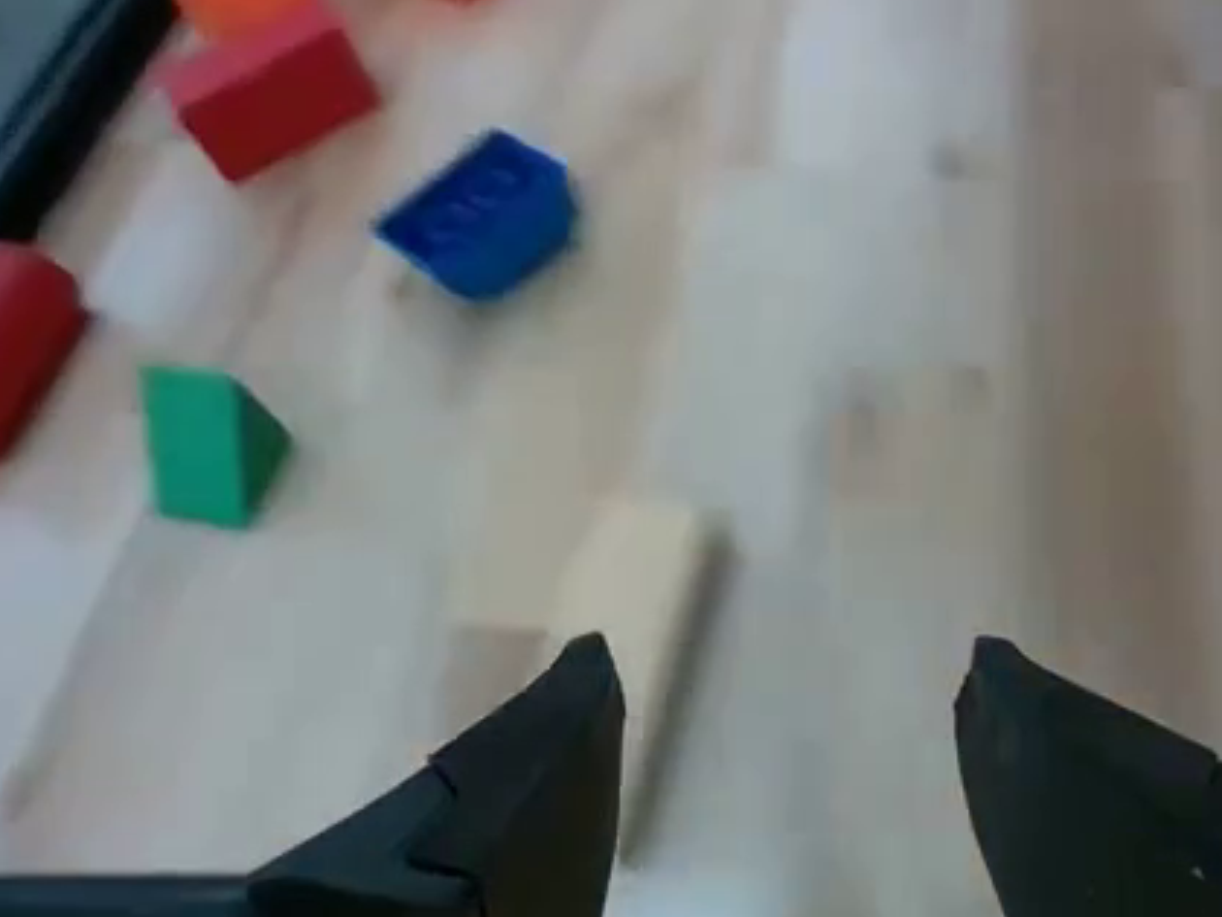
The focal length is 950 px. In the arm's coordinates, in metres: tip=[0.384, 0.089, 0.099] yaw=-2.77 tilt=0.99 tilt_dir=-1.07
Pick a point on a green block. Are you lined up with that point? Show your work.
Green block: pixel (213, 432)
Going straight down, the gripper lands at: (844, 887)
Gap right in the picture ≈ -0.143 m
Gap up in the picture ≈ 0.107 m
Picture right, in the arm's axes = (cos(yaw), sin(yaw)) = (cos(-2.77), sin(-2.77)) = (-0.932, -0.363)
Picture up, in the arm's axes = (-sin(yaw), cos(yaw)) = (0.363, -0.932)
Move = gap right × picture right + gap up × picture up = -0.143 × (-0.932, -0.363) + 0.107 × (0.363, -0.932) = (0.172, -0.048) m
Goal = tip + move = (0.384, 0.089) + (0.172, -0.048) = (0.556, 0.041) m
Length of the move = √(0.172² + (-0.048)²) = 0.179 m
Lined up (within 0.02 m)? 0.179 ≥ 0.02, so no
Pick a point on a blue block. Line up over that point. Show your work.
Blue block: pixel (478, 225)
Going straight down, the gripper lands at: (844, 887)
Gap right in the picture ≈ -0.079 m
Gap up in the picture ≈ 0.165 m
Picture right, in the arm's axes = (cos(yaw), sin(yaw)) = (cos(-2.77), sin(-2.77)) = (-0.932, -0.363)
Picture up, in the arm's axes = (-sin(yaw), cos(yaw)) = (0.363, -0.932)
Move = gap right × picture right + gap up × picture up = -0.079 × (-0.932, -0.363) + 0.165 × (0.363, -0.932) = (0.134, -0.125) m
Goal = tip + move = (0.384, 0.089) + (0.134, -0.125) = (0.518, -0.036) m
Length of the move = √(0.134² + (-0.125)²) = 0.183 m
Lined up already (within 0.02 m)? 0.183 ≥ 0.02, so no
